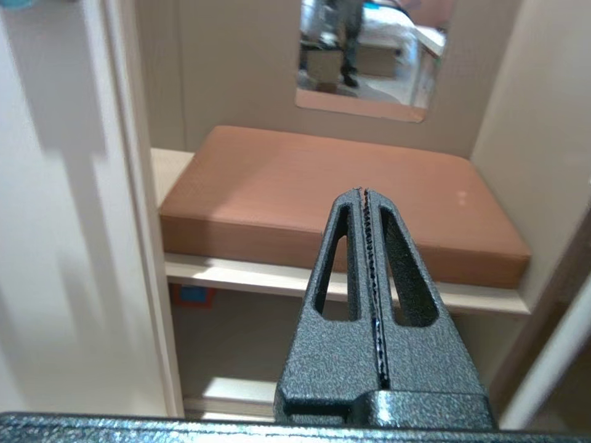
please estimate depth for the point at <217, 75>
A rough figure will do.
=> 96 centimeters
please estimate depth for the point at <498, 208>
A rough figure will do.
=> 78 centimeters
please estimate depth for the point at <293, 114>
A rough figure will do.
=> 100 centimeters
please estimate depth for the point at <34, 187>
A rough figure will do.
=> 50 centimeters
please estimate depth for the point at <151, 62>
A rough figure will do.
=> 96 centimeters
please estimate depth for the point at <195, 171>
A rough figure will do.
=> 79 centimeters
